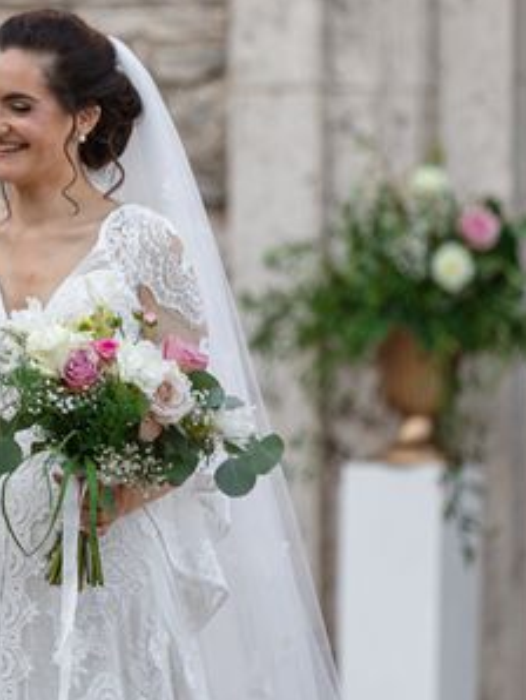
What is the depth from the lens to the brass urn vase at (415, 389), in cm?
1102.0
